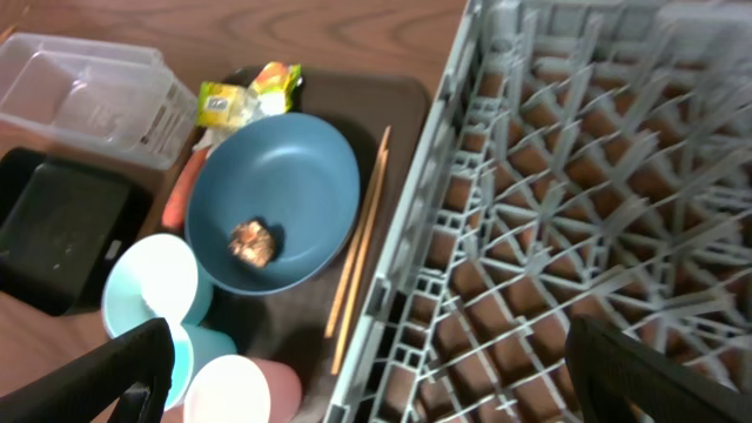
Should the TCP slide left or right to align with the cup at x=243, y=389?
I'm going with left.
in gripper frame, up/down to the cup at x=243, y=389?
Estimate: 19 centimeters down.
With respect to the gripper, is the brown tray at x=275, y=323 located on the left or on the right?
Confirmed: left.
